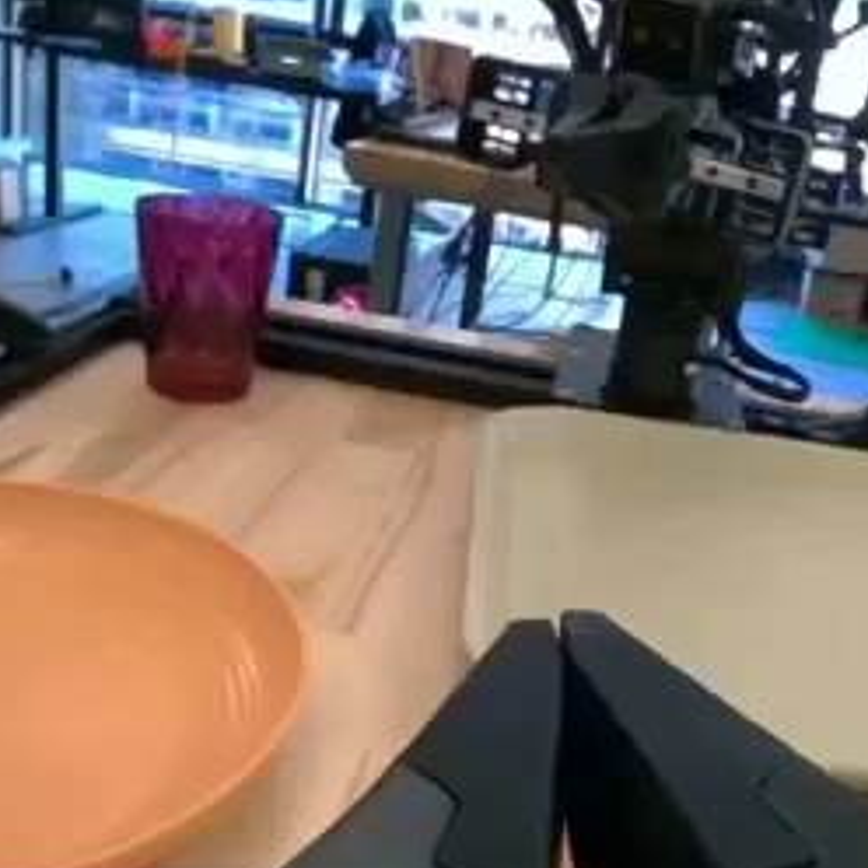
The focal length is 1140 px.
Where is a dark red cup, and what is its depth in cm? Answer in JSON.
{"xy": [208, 239], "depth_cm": 65.6}
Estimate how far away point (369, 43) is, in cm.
387.3
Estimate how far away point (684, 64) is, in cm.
56.0
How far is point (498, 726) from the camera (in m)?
0.081
